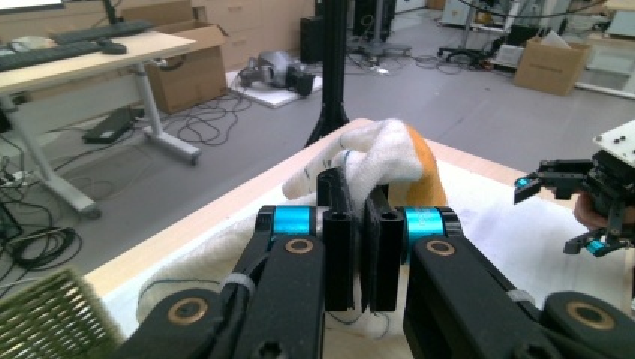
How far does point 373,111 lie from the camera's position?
7.824 ft

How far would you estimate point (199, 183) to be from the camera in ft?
5.420

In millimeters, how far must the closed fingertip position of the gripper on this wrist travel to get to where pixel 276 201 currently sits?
458

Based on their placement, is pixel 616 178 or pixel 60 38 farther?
pixel 60 38

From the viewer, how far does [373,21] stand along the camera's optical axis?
3.602 metres

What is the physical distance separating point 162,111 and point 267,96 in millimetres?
764

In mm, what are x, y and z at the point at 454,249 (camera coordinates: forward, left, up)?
(69, -29, -15)

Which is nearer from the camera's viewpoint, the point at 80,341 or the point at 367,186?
the point at 367,186

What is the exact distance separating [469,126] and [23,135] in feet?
8.066

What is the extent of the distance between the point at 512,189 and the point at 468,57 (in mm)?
3347

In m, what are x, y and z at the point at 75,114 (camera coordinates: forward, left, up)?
(1.583, 1.190, 0.319)

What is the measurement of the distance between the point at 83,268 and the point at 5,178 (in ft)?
2.772

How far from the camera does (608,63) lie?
3120 mm

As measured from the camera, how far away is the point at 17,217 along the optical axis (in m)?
1.413

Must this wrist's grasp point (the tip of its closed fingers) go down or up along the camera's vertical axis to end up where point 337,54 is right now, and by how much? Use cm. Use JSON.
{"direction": "up", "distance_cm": 58.2}

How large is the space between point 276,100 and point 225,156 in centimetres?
75.3

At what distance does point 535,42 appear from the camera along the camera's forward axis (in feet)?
8.874

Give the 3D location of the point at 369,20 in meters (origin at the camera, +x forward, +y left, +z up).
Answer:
(3.612, -0.572, 1.776)

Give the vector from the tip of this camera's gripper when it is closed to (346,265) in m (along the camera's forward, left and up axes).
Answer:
(-0.033, 0.002, -0.014)

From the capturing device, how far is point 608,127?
2.222 m

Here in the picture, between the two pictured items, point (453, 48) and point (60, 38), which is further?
point (453, 48)

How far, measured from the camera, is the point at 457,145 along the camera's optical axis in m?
1.996

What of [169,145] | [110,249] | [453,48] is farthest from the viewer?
[453,48]

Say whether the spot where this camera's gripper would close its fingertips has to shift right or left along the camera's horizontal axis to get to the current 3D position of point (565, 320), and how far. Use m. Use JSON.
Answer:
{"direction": "right", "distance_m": 0.030}

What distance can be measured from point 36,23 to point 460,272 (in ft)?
8.714

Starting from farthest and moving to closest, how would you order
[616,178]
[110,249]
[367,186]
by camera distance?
[110,249] > [616,178] > [367,186]

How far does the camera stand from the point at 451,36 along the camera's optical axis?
13.953ft
